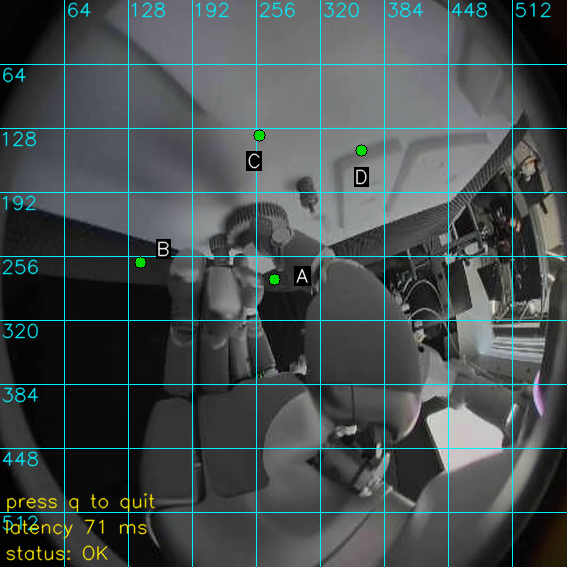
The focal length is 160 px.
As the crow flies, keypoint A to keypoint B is 29.7 cm.
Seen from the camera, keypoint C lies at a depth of 6.9 cm.
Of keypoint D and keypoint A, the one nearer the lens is keypoint D.
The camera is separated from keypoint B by 13.6 cm.
